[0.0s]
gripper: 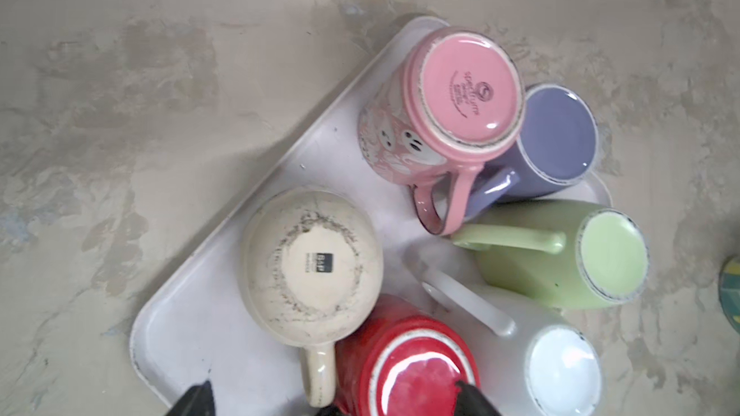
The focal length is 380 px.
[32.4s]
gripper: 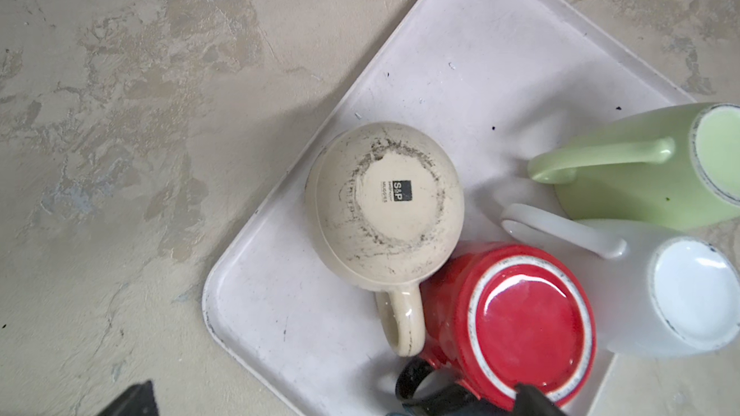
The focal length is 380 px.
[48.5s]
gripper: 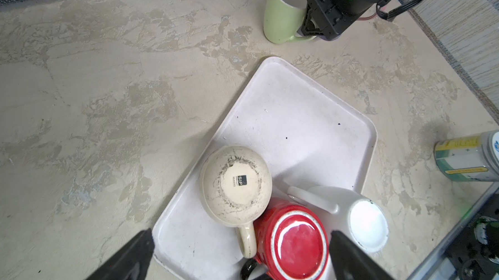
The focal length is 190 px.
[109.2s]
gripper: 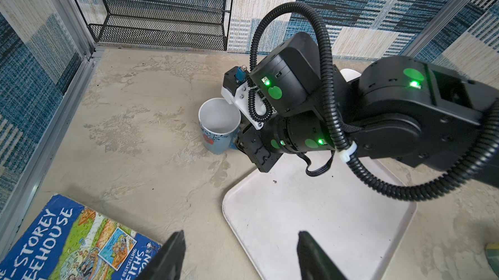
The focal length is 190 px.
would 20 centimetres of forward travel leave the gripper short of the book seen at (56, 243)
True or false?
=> False.
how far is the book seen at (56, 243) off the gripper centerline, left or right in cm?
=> 26.5 to the left
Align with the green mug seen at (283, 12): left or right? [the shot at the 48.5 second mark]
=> right
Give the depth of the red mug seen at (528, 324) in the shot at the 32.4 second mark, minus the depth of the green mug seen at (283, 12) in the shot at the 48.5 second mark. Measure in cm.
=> -12.5
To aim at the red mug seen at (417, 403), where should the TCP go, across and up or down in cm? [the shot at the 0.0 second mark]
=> 5.2 to the right; 13.9 down
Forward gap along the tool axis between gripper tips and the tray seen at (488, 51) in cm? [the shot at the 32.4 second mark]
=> 27.1
